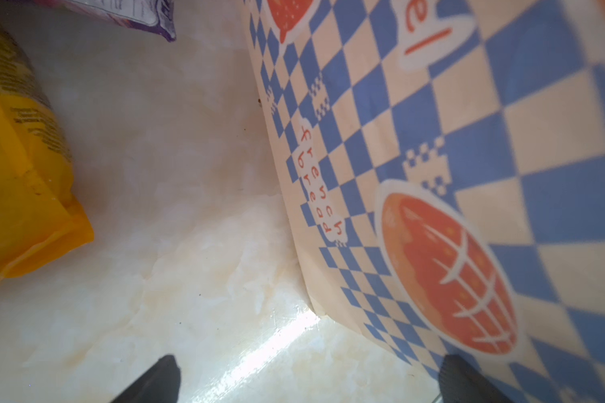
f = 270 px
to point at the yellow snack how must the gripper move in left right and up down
Left: 14.5 cm, then up: 2.9 cm
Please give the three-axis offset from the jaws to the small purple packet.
Left: 9.9 cm, then up: 12.2 cm, then forward: 12.5 cm
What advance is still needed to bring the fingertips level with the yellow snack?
5.9 cm
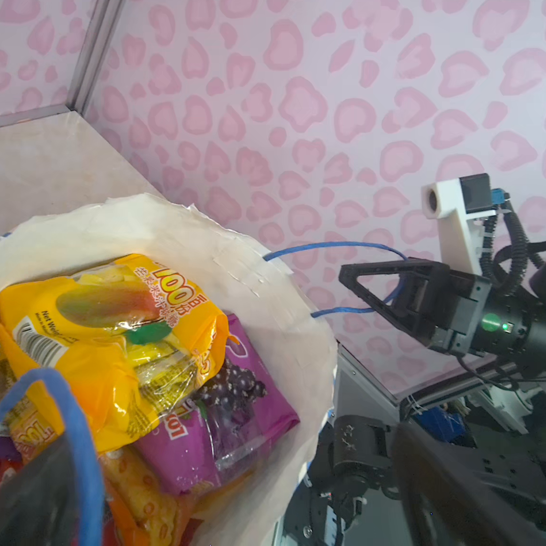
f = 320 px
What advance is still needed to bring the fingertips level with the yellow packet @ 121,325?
15.5 cm
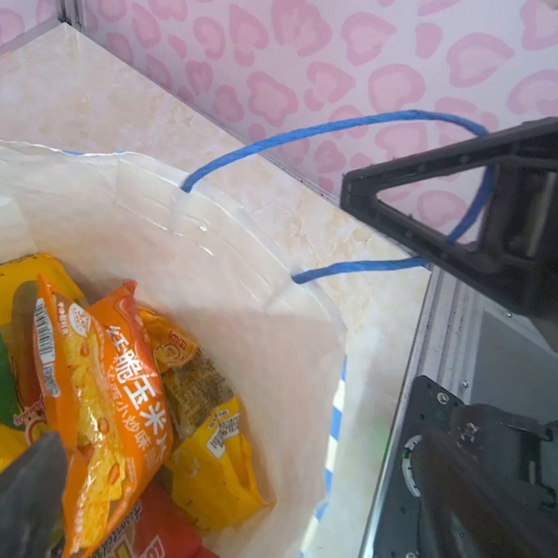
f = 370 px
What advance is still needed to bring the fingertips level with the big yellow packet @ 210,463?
10.7 cm
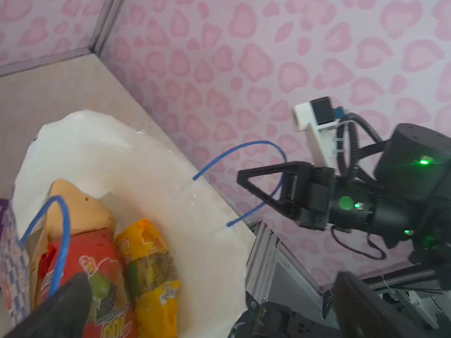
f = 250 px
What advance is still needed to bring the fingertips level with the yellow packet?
21.1 cm
